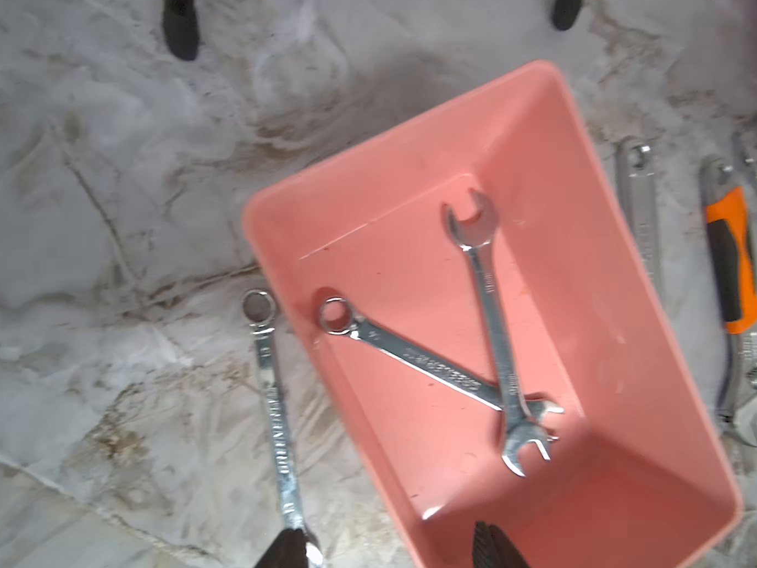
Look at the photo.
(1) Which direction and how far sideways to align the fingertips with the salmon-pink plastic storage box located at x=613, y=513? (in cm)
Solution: right: 13.2 cm
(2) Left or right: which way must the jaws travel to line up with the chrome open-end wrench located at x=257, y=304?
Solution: left
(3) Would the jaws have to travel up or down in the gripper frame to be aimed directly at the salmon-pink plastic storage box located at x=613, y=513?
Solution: down
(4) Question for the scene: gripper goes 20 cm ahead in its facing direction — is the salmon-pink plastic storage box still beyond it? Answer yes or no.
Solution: no
